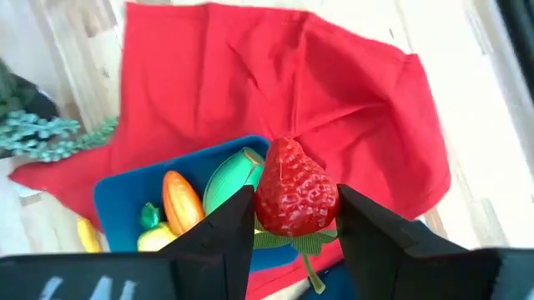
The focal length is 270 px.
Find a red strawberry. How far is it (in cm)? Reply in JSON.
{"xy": [295, 196], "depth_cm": 8.8}
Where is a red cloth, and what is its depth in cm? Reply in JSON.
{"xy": [238, 72], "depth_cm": 30.9}
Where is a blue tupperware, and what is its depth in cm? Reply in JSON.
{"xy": [130, 188], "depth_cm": 31.2}
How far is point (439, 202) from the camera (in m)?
0.29
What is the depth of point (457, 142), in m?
0.29
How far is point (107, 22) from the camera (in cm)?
33.3
